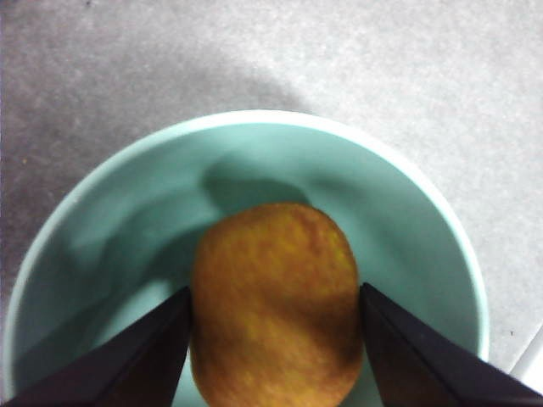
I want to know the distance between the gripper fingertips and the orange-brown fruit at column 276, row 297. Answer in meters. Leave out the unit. 0.024
